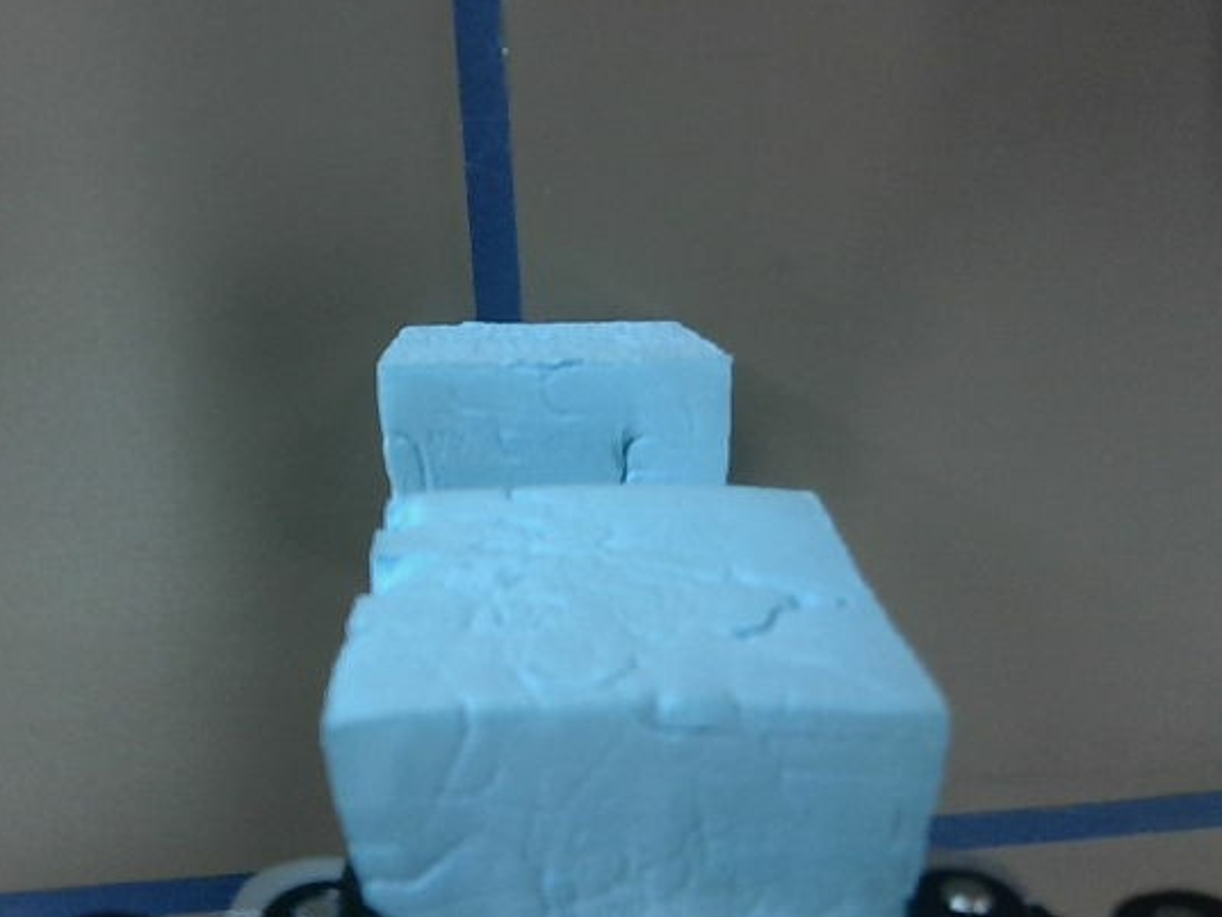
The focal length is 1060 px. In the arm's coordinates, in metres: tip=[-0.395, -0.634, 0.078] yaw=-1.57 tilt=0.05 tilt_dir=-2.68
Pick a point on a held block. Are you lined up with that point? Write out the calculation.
Held block: pixel (637, 744)
Where the gripper would land: (572, 612)
Gap right in the picture ≈ -0.001 m
Gap up in the picture ≈ 0.034 m, after correcting for the viewing angle (in raw pixels, the point is below the landing spot)
Picture right, in the arm's axes = (cos(yaw), sin(yaw)) = (cos(-1.57), sin(-1.57)) = (0.001, -1.000)
Picture up, in the arm's axes = (-sin(yaw), cos(yaw)) = (1.000, 0.001)
Move = gap right · picture right + gap up · picture up = -0.001 · (0.001, -1.000) + 0.034 · (1.000, 0.001) = (0.034, 0.001) m
Target = tip + move = (-0.395, -0.634) + (0.034, 0.001) = (-0.361, -0.633) m
Length of the move = √(0.034² + 0.001²) = 0.034 m
Lined up (within 0.02 m)? 0.034 ≥ 0.02, so no
